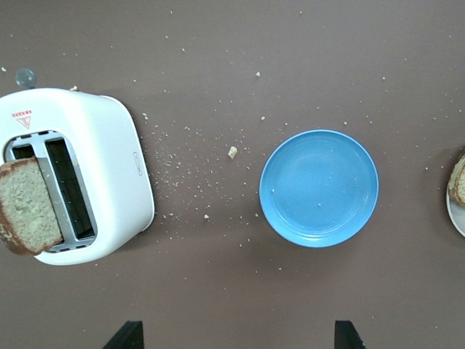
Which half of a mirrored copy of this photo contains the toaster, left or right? Right.
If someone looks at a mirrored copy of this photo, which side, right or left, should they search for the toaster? Right.
